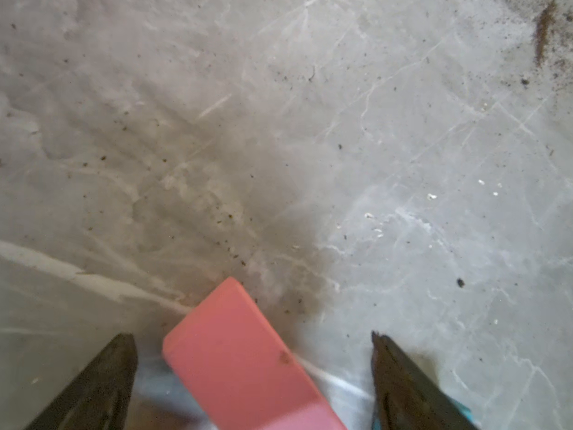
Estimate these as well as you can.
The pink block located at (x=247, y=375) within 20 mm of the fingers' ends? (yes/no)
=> Yes.
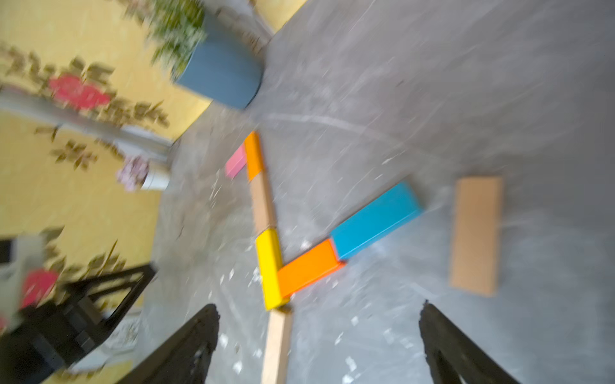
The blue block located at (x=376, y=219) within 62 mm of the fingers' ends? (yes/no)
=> No.
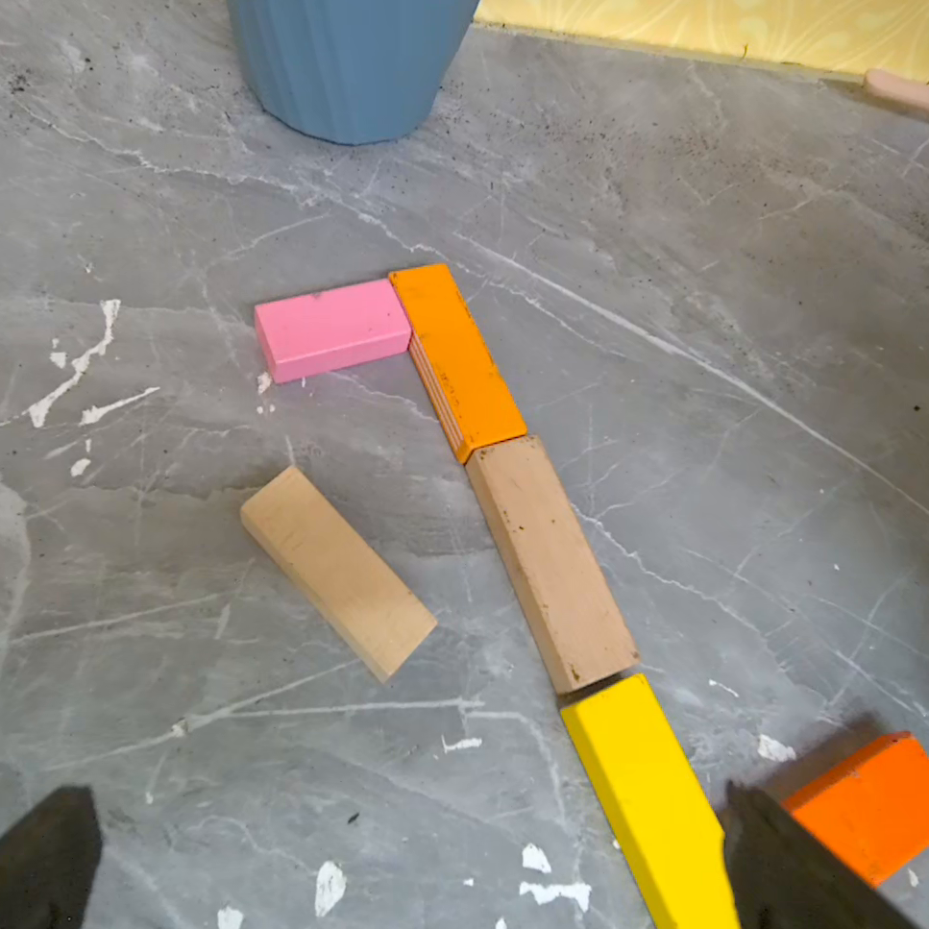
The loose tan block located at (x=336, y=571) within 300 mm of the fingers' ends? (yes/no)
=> Yes.
